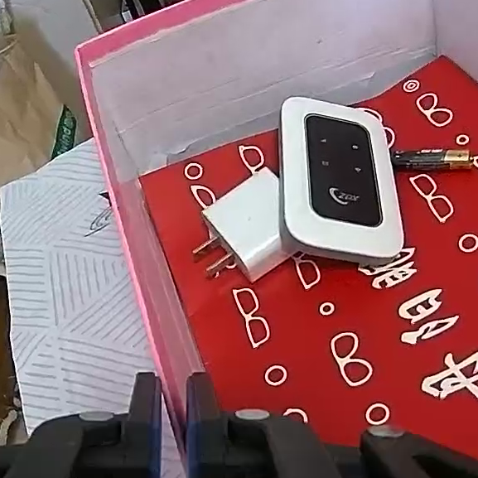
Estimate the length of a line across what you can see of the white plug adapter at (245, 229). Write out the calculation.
True size: about 4.3 cm
Endpoints: (221, 197), (273, 268)
Size in pixels = sqrt((273 - 221)^2 + (268 - 197)^2) = 88 px
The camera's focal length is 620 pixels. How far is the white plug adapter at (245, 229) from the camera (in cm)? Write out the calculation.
Distance = focal length * true size / size in pixels = 620 * 4.3 / 88 = 30.3 cm
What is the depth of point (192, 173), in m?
0.330
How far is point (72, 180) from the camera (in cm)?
38.6
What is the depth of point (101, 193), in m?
0.369
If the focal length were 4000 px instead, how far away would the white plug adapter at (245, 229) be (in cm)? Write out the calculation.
Distance = focal length * true size / size in pixels = 4000 * 4.3 / 88 = 195.5 cm
